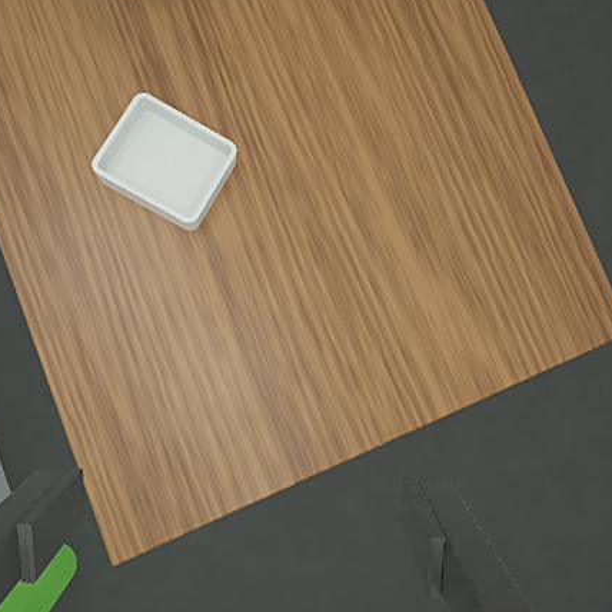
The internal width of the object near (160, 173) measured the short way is 7.7 cm.
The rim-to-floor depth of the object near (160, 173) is 2.0 cm.
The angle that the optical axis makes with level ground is 77 degrees.
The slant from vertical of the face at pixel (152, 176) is 90 degrees.
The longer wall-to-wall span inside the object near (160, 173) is 9.2 cm.
